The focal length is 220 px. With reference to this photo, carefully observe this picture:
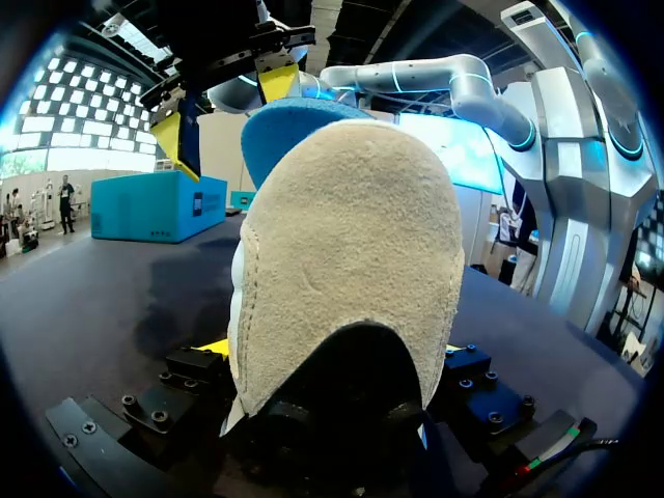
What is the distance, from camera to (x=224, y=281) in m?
0.235

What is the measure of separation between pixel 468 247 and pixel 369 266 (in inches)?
111.94

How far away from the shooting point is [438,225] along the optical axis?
0.062 metres

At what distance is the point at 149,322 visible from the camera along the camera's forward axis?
0.129 metres

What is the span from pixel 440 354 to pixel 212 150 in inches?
111.50

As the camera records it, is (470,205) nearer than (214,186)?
No

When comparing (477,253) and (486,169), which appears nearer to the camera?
(486,169)

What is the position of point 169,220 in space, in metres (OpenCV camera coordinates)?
(-0.308, -0.065, 0.337)

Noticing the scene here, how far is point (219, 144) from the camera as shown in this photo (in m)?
2.125

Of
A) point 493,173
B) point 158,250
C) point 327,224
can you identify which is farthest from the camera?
point 493,173

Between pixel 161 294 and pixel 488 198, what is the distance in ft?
10.139

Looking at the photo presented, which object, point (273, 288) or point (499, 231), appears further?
point (499, 231)

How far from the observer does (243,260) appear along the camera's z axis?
2.56 inches

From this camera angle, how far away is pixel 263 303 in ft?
0.200

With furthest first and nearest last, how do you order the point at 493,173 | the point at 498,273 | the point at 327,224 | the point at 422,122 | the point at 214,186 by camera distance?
the point at 498,273, the point at 422,122, the point at 493,173, the point at 214,186, the point at 327,224

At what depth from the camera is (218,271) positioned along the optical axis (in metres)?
0.262

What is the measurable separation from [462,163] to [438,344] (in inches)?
79.47

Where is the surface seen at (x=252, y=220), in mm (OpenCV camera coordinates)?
(-24, -11, 66)

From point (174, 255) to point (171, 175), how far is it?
15.8cm

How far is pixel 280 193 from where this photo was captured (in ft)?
0.203

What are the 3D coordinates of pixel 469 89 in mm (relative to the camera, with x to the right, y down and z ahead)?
(312, -368, 310)

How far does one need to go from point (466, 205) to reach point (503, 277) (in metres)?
0.956

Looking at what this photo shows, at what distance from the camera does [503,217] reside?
87.20 inches
